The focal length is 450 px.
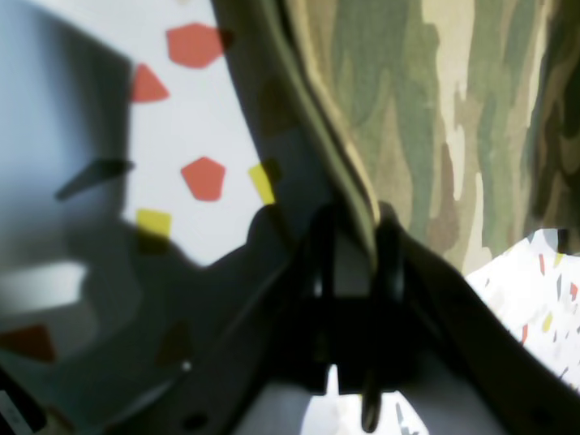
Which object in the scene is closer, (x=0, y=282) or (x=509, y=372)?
(x=509, y=372)

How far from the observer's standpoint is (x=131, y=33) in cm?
8.9

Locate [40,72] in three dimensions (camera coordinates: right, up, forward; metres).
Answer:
(-0.045, 0.026, 0.092)

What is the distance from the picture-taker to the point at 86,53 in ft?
0.306

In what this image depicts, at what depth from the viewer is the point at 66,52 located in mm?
92

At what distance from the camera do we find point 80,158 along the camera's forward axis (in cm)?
9.8

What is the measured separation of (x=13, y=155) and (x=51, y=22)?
2.5 cm

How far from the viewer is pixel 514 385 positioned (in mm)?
58

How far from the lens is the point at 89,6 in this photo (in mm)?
91

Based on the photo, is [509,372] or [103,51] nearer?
[509,372]

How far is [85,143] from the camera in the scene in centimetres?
9.7

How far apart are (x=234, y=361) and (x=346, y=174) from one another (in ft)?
0.170

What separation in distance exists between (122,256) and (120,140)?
2.3 cm

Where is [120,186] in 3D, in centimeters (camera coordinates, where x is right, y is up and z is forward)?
(-3.3, 0.6, 9.6)

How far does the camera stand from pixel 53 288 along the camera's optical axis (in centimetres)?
9.8

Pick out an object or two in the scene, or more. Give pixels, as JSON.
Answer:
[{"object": "T-shirt", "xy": [492, 75]}]

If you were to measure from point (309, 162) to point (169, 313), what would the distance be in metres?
0.048
